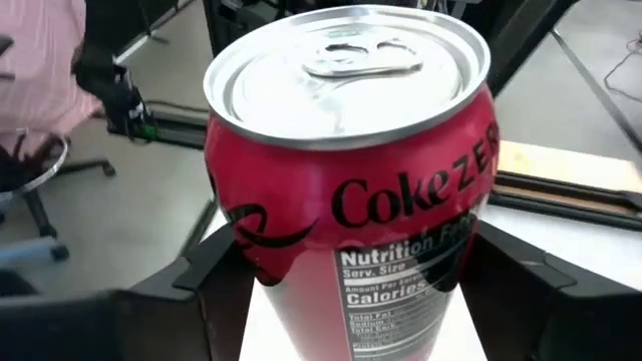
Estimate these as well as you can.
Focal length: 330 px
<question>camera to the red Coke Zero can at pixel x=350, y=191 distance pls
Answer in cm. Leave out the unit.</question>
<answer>6.1</answer>
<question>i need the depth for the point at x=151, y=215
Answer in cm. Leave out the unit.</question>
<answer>153.1</answer>
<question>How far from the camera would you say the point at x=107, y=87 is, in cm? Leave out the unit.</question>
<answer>53.3</answer>
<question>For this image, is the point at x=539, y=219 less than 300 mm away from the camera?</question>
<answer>no</answer>
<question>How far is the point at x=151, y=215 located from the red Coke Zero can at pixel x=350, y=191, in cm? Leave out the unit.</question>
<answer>168.3</answer>
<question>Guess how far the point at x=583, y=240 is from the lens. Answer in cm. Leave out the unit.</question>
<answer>53.2</answer>
